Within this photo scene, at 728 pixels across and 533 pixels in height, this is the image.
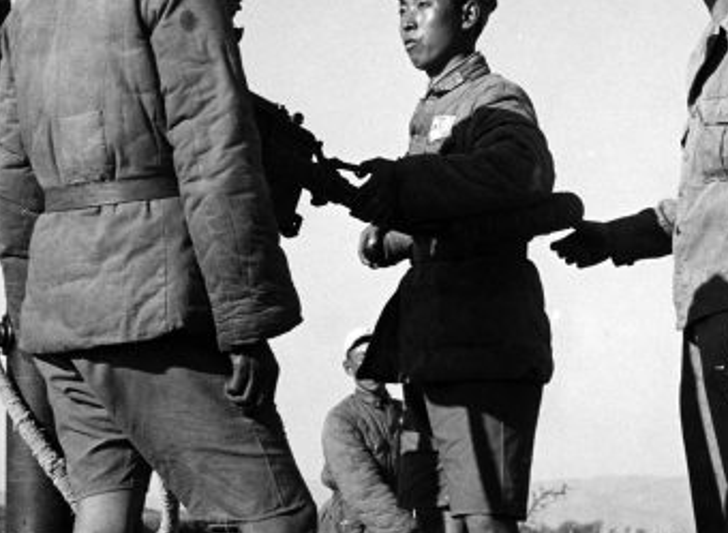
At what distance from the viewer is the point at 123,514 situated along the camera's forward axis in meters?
4.01

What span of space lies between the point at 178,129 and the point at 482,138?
1.49 m

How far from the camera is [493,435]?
5.02 metres

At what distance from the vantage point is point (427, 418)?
520cm

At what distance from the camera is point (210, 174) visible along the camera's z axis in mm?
3702

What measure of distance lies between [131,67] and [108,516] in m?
0.96

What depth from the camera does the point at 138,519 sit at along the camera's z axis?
4.07m

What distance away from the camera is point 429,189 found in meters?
4.86

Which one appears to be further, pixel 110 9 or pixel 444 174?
pixel 444 174

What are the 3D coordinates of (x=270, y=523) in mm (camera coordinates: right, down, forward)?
(-189, 524, 3838)

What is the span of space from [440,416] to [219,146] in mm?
1589

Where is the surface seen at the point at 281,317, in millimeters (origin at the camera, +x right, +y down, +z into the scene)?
(-164, 102, 3754)

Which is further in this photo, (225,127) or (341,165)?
(341,165)

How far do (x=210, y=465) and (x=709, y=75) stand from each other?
73.8 inches

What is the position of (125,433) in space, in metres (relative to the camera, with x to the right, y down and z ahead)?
(-0.50, 0.35, 3.91)

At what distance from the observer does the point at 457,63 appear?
17.7 ft

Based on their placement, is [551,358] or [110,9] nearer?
[110,9]

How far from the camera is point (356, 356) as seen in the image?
8.56m

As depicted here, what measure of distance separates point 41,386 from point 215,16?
1239 mm

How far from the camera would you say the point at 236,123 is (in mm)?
3735

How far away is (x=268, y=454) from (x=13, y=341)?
108 centimetres
